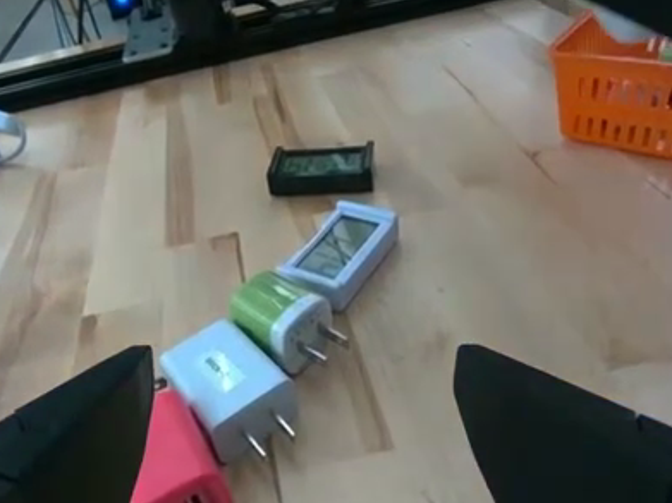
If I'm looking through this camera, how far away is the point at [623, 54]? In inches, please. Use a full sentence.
From the lens, the point at [623, 54] is about 15.7 inches away.
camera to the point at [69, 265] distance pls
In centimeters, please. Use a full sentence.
The point at [69, 265] sits 30.9 centimeters from the camera.
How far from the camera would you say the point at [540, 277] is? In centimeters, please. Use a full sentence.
Measured from the camera, the point at [540, 277] is 26.6 centimeters away.
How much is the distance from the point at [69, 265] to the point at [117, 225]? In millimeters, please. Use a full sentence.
The segment joining the point at [69, 265] and the point at [117, 225] has a length of 40 millimeters.
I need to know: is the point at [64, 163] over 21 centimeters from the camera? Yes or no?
yes
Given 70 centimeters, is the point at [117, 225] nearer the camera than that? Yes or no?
yes
